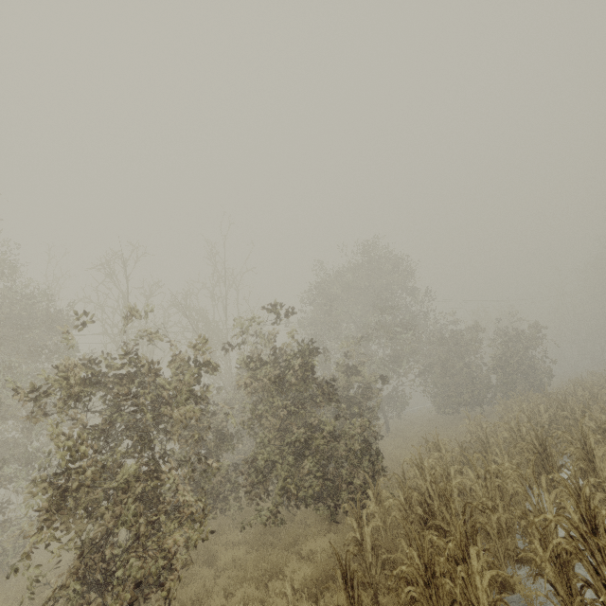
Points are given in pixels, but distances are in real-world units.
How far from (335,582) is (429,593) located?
9.14 feet

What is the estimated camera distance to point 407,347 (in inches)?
762

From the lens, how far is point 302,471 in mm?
7859

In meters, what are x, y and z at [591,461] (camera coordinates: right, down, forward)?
(5.95, 3.28, 6.26)

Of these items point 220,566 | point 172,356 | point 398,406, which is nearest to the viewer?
point 172,356

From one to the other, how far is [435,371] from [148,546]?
777 inches

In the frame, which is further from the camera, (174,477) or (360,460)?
(360,460)

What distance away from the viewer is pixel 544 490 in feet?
18.0

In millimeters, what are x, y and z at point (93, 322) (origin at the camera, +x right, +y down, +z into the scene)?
(-3815, 353, 5512)

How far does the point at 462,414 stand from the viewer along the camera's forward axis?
22.7 m

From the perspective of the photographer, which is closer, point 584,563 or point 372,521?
point 584,563

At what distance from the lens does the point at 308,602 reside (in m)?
5.58

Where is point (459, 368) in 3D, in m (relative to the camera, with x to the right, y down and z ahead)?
(10.50, 4.41, 20.30)

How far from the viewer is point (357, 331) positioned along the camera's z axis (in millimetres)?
22922

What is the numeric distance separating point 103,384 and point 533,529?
8.62m

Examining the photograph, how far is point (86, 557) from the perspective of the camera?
16.9 ft

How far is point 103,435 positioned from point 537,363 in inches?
985

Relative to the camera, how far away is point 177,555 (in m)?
5.00

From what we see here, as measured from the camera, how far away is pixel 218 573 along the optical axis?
710 centimetres

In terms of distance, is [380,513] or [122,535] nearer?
[380,513]

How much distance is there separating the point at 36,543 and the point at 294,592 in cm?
474

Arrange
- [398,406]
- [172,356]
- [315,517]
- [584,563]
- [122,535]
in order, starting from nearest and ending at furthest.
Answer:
[584,563] → [172,356] → [315,517] → [122,535] → [398,406]
